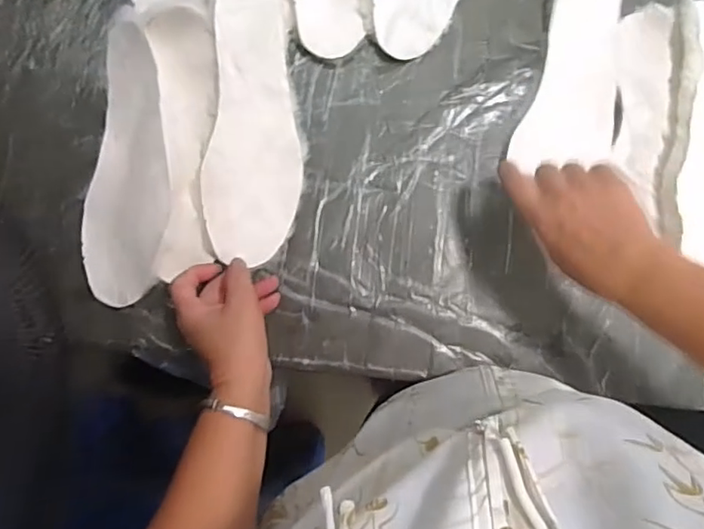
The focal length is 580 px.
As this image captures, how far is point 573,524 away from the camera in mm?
262

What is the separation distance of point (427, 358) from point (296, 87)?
29.8cm

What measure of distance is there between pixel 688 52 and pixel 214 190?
0.469 meters

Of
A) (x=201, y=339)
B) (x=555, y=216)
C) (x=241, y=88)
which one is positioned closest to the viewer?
(x=555, y=216)

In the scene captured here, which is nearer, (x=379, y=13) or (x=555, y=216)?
(x=555, y=216)

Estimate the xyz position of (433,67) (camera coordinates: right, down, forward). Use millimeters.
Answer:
(83, -202, 572)

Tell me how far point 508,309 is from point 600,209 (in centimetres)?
16.9

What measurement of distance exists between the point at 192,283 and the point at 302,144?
0.170 metres

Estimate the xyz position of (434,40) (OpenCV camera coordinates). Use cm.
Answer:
(8.3, -22.6, 56.1)

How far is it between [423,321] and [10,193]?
1.366ft

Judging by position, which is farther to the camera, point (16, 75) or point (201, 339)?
point (16, 75)

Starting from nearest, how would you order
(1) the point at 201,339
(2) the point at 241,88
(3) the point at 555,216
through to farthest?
(3) the point at 555,216, (1) the point at 201,339, (2) the point at 241,88

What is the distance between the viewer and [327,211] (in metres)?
0.568

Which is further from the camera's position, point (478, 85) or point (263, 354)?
point (478, 85)

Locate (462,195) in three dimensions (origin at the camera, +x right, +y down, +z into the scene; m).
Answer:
(0.110, -0.070, 0.567)

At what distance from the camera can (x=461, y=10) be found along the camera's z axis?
1.879ft

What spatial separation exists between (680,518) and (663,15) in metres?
0.496

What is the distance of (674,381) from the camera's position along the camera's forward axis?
1.795 feet

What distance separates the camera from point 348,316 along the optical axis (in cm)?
56.3

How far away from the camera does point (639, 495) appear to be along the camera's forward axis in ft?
0.821

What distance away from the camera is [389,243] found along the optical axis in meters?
0.566

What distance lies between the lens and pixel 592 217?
41.5 cm

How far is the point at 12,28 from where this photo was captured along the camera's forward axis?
586 mm
